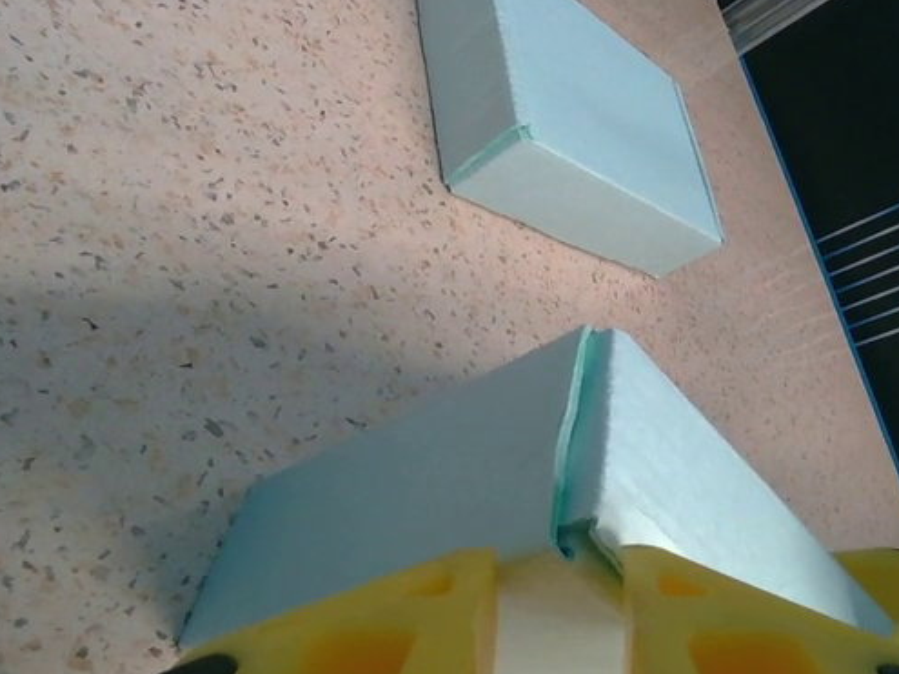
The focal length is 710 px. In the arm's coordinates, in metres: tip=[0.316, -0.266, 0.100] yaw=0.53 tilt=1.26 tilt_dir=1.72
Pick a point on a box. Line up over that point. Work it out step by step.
Box: at (398, 475)
Going straight down, the gripper lands at: (552, 587)
Gap right in the image: about -0.003 m
Gap up in the image: about 0.024 m
Image right, in the arm's axes = (cos(yaw), sin(yaw)) = (cos(0.53), sin(0.53)) = (0.863, 0.506)
Image up, in the arm's axes = (-sin(yaw), cos(yaw)) = (-0.506, 0.863)
Move = gap right * image right + gap up * image up = -0.003 * (0.863, 0.506) + 0.024 * (-0.506, 0.863) = (-0.015, 0.019) m
Target = tip + move = (0.316, -0.266) + (-0.015, 0.019) = (0.301, -0.247) m
Length of the move = sqrt((-0.015)^2 + 0.019^2) = 0.024 m
Lined up already (within 0.02 m)? 0.024 >= 0.02, so no
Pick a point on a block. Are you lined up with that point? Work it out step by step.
Block: at (571, 111)
Going straight down, the gripper lands at: (552, 587)
Gap right in the image: about 0.066 m
Gap up in the image: about 0.202 m
Image right, in the arm's axes = (cos(yaw), sin(yaw)) = (cos(0.53), sin(0.53)) = (0.863, 0.506)
Image up, in the arm's axes = (-sin(yaw), cos(yaw)) = (-0.506, 0.863)
Move = gap right * image right + gap up * image up = 0.066 * (0.863, 0.506) + 0.202 * (-0.506, 0.863) = (-0.045, 0.208) m
Target = tip + move = (0.316, -0.266) + (-0.045, 0.208) = (0.271, -0.058) m
Length of the move = sqrt((-0.045)^2 + 0.208^2) = 0.213 m
Lined up (within 0.02 m)? 0.213 >= 0.02, so no
